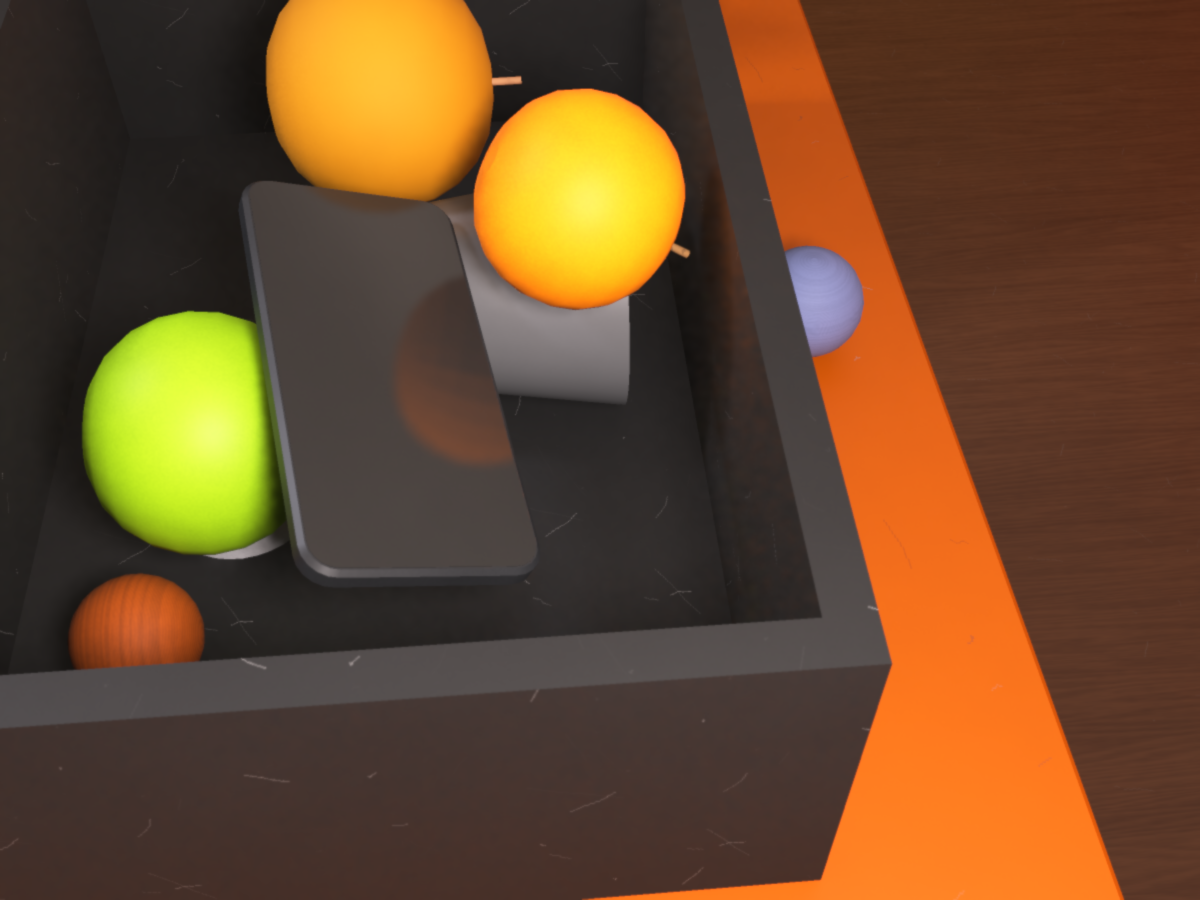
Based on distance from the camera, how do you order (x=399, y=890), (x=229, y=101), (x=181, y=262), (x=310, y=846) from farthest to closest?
(x=229, y=101)
(x=181, y=262)
(x=399, y=890)
(x=310, y=846)

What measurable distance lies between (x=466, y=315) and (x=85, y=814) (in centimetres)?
18.3

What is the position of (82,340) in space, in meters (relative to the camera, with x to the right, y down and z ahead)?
(-0.202, -0.043, 0.522)

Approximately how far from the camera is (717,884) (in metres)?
0.383

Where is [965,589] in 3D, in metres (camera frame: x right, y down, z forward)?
(0.125, 0.048, 0.455)

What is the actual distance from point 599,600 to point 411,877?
11.8cm

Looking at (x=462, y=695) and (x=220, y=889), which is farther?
(x=220, y=889)

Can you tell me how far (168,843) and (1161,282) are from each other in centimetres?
162.3

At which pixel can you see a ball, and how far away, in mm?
(135, 625), 395 mm

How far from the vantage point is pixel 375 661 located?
29.6 cm

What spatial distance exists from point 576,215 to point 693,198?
10.1cm

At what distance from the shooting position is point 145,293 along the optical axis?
0.541 m

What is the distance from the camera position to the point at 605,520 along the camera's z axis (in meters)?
0.468

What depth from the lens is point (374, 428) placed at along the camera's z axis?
0.378 m

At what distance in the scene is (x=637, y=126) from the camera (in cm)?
38.8

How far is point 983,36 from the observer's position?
6.740 ft

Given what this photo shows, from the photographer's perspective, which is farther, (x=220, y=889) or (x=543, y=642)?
(x=220, y=889)

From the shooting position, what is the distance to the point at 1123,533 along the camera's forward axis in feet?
4.727
